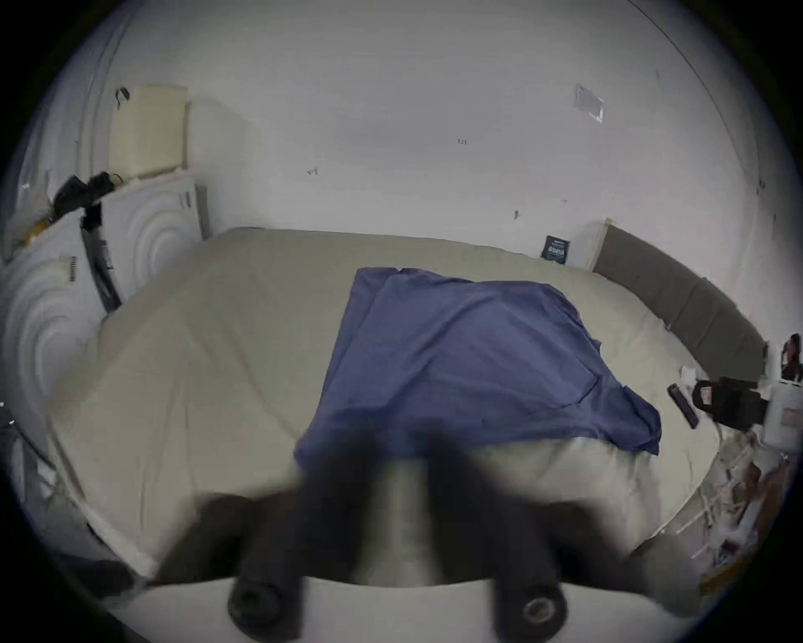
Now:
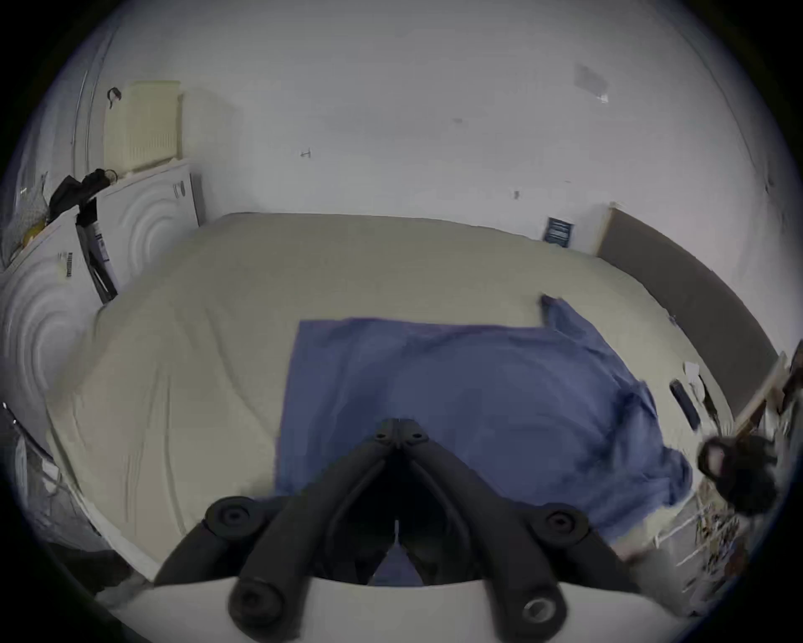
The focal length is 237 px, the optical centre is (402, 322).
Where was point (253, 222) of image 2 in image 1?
[260, 238]
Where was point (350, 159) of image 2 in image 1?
[356, 179]
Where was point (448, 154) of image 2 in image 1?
[451, 175]
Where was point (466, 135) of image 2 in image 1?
[468, 157]
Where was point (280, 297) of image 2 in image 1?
[298, 313]
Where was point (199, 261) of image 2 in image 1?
[209, 274]
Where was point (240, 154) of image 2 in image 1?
[247, 169]
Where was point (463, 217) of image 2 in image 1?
[465, 236]
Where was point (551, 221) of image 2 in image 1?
[549, 239]
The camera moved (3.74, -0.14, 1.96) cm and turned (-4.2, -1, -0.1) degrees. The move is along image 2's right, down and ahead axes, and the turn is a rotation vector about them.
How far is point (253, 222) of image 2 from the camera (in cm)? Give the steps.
In image 1: (260, 238)
Lens distortion: too large to triangulate
Estimated depth ~ 78.2 cm
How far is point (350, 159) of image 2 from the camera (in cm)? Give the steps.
In image 1: (356, 179)
Lens distortion: too large to triangulate
Estimated depth ~ 84.0 cm
